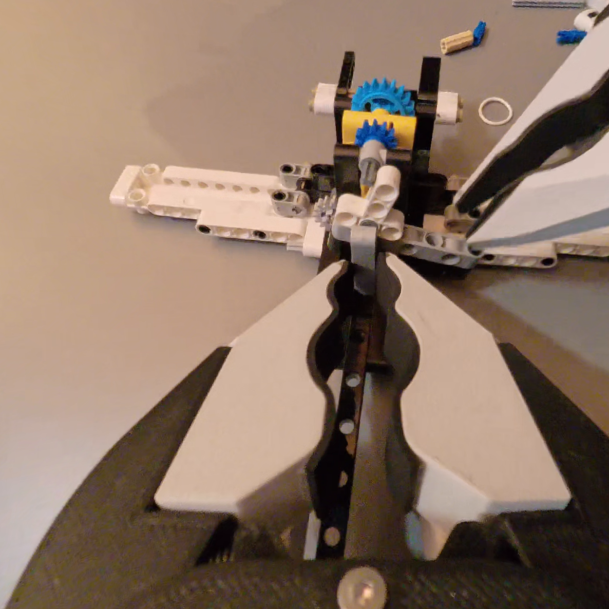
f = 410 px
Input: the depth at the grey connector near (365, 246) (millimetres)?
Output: Roughly 131 mm.
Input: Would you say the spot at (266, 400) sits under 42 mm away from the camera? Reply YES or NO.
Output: NO.
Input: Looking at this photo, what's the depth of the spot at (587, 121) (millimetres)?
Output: Roughly 113 mm.
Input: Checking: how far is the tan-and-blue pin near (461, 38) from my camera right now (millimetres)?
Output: Roughly 211 mm.
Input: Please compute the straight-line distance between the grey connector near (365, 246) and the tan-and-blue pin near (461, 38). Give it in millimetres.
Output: Roughly 159 mm.
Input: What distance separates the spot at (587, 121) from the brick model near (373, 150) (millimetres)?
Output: Roughly 65 mm.
